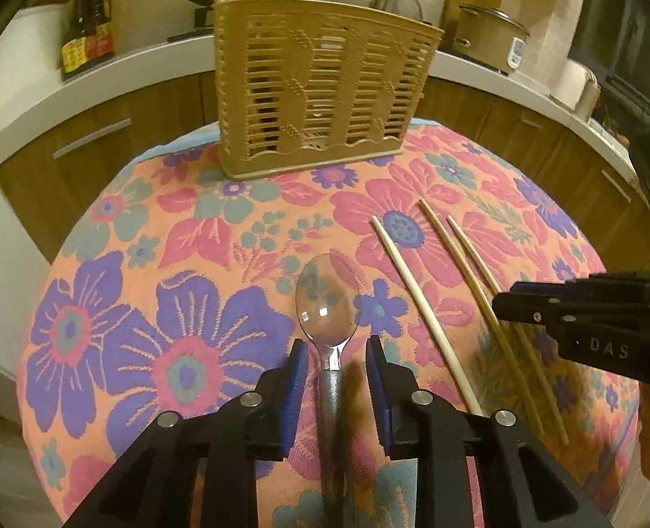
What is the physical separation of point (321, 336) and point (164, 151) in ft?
0.803

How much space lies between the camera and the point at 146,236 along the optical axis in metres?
0.167

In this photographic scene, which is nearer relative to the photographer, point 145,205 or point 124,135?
point 145,205

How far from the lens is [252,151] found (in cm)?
20.1

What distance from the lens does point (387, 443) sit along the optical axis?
64 mm

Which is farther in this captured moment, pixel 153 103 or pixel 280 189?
pixel 153 103

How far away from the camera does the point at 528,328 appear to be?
156mm

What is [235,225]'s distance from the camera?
7.14 inches

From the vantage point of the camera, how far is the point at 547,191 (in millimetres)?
763

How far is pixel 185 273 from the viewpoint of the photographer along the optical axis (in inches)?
6.04

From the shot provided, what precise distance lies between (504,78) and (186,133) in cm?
62.6

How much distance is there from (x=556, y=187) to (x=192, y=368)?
114.4cm

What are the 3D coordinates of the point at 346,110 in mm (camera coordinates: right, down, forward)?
(16, -126, 202)

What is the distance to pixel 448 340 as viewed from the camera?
0.480 ft

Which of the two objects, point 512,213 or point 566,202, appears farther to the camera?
point 566,202

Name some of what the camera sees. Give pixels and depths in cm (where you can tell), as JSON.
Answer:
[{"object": "dark bottle", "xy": [82, 26]}, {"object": "tan slotted utensil holder", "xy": [319, 87], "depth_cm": 17.6}, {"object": "white counter", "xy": [126, 65]}, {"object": "metal spoon", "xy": [322, 295], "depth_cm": 14.7}, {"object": "pot", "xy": [492, 31]}]

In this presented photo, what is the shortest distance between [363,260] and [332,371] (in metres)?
0.077

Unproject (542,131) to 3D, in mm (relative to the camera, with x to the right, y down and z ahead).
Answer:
(662, -426, 588)
